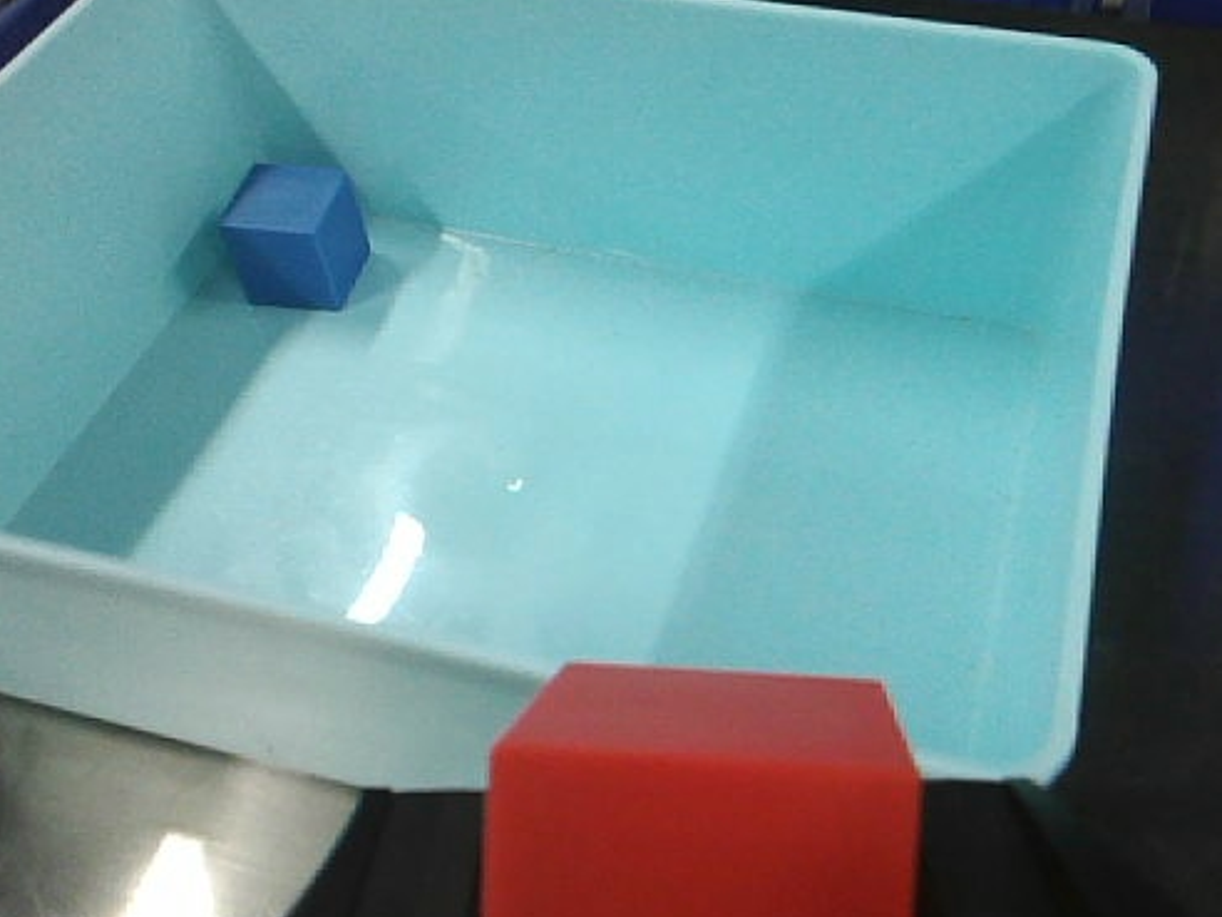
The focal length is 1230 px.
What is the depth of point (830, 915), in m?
0.094
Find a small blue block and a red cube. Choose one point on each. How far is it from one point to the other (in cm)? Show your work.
Small blue block: pixel (296, 239), depth ~ 41.6 cm
Red cube: pixel (701, 908), depth ~ 9.4 cm
Difference in the image plane ~ 18.5 cm
Depth difference = 41.6 - 9.4 = 32.2 cm
Total distance = sqrt(difference in the image plane**2 + depth difference**2) = sqrt(18.5**2 + 32.2**2) = 37.1 cm
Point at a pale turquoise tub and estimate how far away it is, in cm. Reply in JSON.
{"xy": [570, 451], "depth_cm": 39.6}
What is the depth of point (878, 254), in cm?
41.8
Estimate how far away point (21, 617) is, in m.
0.286
